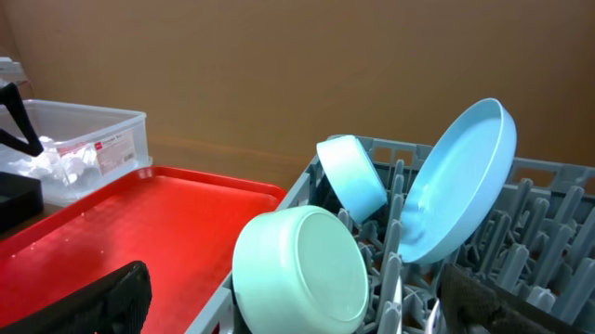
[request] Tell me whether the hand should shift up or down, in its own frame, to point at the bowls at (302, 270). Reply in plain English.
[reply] For pointing at the bowls at (302, 270), the required vertical shift in the gripper's frame is down.
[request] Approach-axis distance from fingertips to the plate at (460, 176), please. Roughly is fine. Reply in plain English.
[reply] In the gripper's forward direction, the gap from the tips to the plate measures 24 cm.
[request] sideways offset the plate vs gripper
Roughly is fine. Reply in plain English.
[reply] The left/right gap between the gripper fingers and the plate measures 19 cm to the right.
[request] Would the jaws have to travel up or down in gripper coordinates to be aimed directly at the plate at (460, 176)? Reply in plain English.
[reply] To aim directly at the plate at (460, 176), the end effector must shift, in its own frame, down.
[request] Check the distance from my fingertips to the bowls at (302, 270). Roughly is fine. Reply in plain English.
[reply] The Euclidean distance from the gripper fingertips to the bowls is 11 cm.
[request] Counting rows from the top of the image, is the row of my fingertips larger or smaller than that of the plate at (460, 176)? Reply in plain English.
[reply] The row number is larger for the fingertips.
